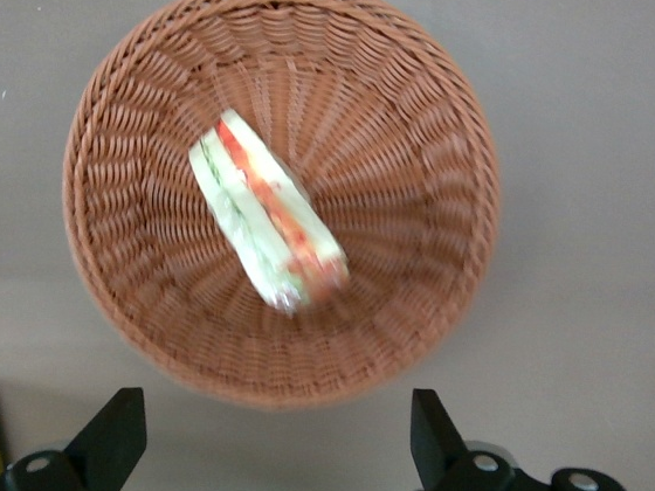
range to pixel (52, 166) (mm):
349
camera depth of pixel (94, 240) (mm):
313
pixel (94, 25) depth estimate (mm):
322
